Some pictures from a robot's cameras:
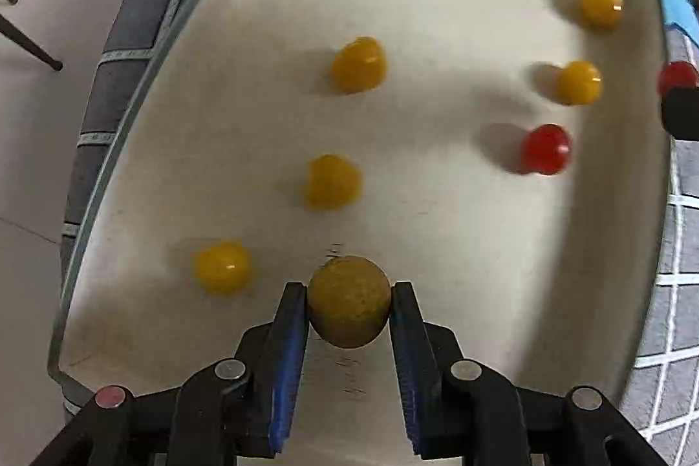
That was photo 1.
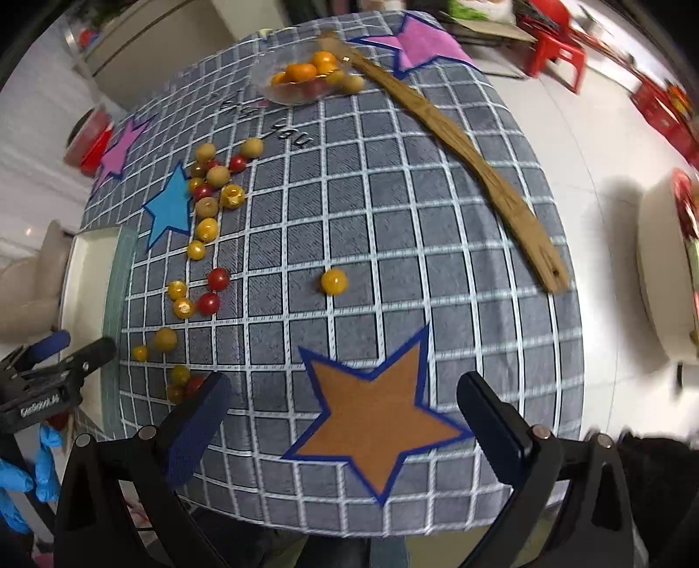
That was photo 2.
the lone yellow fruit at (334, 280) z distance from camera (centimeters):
21.2
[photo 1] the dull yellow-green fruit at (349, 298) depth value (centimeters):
10.8
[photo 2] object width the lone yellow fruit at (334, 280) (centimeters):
2.3
